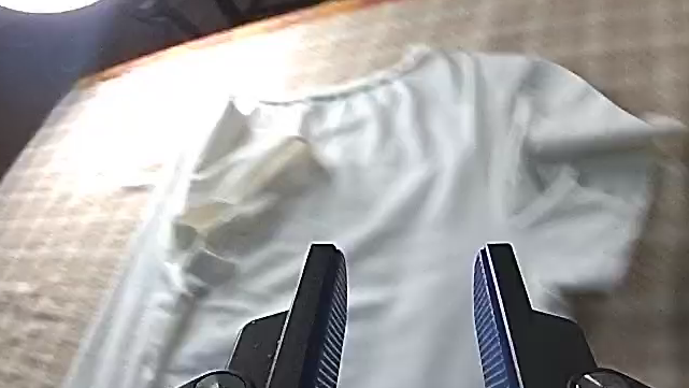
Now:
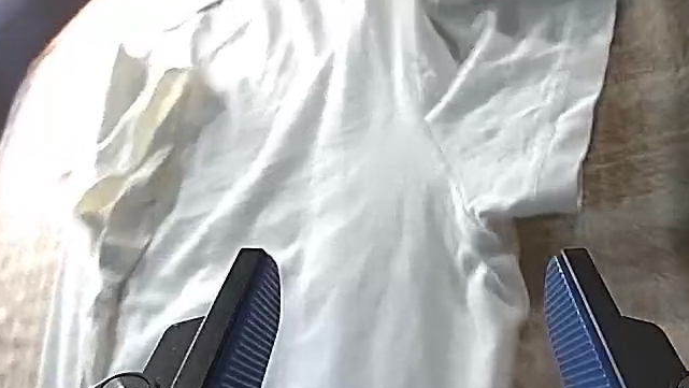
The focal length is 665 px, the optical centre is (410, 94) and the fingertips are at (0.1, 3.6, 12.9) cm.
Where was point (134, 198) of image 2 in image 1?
[236, 225]
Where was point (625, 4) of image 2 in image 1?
[658, 183]
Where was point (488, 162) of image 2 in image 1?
[556, 255]
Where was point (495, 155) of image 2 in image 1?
[562, 252]
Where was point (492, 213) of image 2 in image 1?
[560, 284]
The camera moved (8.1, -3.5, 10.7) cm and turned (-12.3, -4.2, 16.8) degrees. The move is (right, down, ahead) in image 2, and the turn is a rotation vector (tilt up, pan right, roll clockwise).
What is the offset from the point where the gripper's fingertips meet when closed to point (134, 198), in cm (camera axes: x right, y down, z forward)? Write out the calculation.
Match in image 1: (236, 225)
Lens distortion: too large to triangulate
Depth: about 33.6 cm
Right of the camera: about -15.0 cm
Down from the camera: about 5.7 cm
Offset = (right, down, depth) - fingertips = (-15.0, 5.7, 33.6) - (0.1, 3.6, 12.9) = (-15.1, 2.1, 20.7) cm
Would closing now pinch that exact spot? no
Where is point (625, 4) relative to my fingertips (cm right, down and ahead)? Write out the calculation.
Match in image 1: (658, 183)
Lens distortion: too large to triangulate
Depth: about 20.9 cm
Right of the camera: about 7.0 cm
Down from the camera: about -2.9 cm
Offset = (right, down, depth) - fingertips = (7.0, -2.9, 20.9) - (0.1, 3.6, 12.9) = (6.9, -6.5, 8.0) cm
Would closing now pinch that exact spot? no
